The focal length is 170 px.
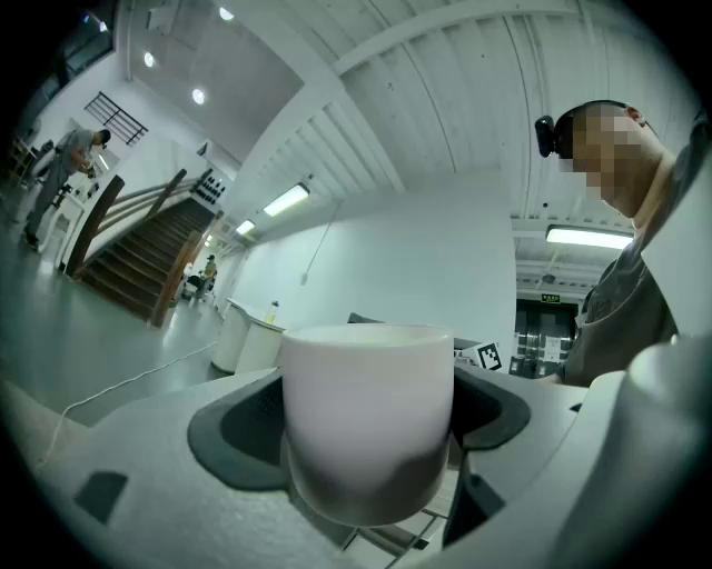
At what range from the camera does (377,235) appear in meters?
1.554

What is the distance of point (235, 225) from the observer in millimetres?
4054

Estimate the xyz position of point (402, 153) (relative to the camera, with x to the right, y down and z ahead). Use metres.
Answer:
(0.416, -1.300, 1.392)

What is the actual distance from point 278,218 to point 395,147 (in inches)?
113.78

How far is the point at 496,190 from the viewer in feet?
3.349

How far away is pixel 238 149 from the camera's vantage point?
13.766ft

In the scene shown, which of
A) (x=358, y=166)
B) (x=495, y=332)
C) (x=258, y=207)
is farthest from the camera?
(x=258, y=207)

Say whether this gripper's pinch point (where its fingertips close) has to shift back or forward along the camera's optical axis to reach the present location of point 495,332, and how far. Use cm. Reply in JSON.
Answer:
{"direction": "forward", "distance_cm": 61.2}

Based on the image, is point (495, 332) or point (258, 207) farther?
point (258, 207)

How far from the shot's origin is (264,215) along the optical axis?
333.5cm

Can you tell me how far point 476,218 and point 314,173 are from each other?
199.8 centimetres

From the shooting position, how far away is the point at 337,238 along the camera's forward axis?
191.5 cm

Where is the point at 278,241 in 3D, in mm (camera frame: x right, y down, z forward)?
(-1617, -856, 3092)

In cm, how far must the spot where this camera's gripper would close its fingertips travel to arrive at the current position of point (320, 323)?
144.5

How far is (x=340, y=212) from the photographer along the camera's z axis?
2.152m

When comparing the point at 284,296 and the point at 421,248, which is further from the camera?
the point at 284,296

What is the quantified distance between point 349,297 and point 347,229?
872mm

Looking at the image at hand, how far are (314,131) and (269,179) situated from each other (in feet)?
4.216

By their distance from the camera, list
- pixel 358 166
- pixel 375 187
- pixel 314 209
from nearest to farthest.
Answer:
1. pixel 358 166
2. pixel 375 187
3. pixel 314 209

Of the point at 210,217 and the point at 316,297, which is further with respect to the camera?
the point at 210,217

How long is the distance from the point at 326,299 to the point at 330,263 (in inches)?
16.42

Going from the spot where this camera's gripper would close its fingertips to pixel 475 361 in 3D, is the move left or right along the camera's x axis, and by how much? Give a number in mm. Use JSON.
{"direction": "right", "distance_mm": 200}

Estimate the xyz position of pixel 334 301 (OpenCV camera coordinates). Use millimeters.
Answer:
(-233, 155, 1501)

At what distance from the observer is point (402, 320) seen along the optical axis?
107.6 cm

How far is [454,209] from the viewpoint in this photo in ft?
3.902

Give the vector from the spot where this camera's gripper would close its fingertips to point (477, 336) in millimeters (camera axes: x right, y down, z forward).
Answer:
(620, 223, 660)

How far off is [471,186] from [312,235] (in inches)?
79.97
